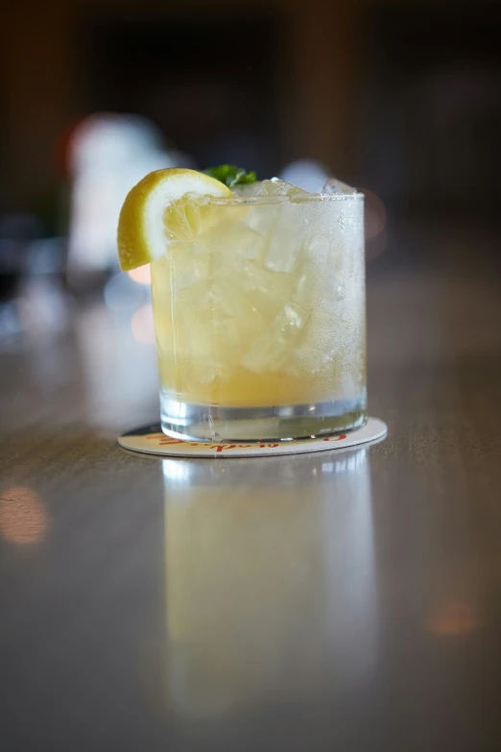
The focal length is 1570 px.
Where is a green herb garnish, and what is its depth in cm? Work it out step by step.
Location: (231, 175)
Edges: (203, 170), (256, 179)
Apparent span = √((256 - 203)² + (179 - 170)²) = 54 px
Actual span ≈ 2.1 cm
Distance from the camera = focal length × actual span / apparent span = 1570 × 2.1 / 54 = 61.1 cm
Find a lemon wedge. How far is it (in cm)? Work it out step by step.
Location: (164, 213)
Edges: (118, 253), (208, 176)
Apparent span = √((208 - 118)² + (253 - 176)²) = 118 px
Actual span ≈ 4.5 cm
Distance from the camera = focal length × actual span / apparent span = 1570 × 4.5 / 118 = 59.9 cm
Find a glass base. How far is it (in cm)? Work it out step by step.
Location: (260, 420)
Edges: (162, 422), (366, 418)
Apparent span = √((366 - 162)² + (422 - 418)²) = 204 px
Actual span ≈ 7.7 cm
Distance from the camera = focal length × actual span / apparent span = 1570 × 7.7 / 204 = 59.3 cm
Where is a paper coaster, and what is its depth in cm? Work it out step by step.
Location: (251, 448)
Edges: (123, 447), (386, 433)
Apparent span = √((386 - 123)² + (447 - 433)²) = 263 px
Actual span ≈ 9.9 cm
Distance from the camera = focal length × actual span / apparent span = 1570 × 9.9 / 263 = 59.1 cm
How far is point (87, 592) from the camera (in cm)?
43.8
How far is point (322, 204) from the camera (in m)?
0.598
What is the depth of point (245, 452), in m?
0.571
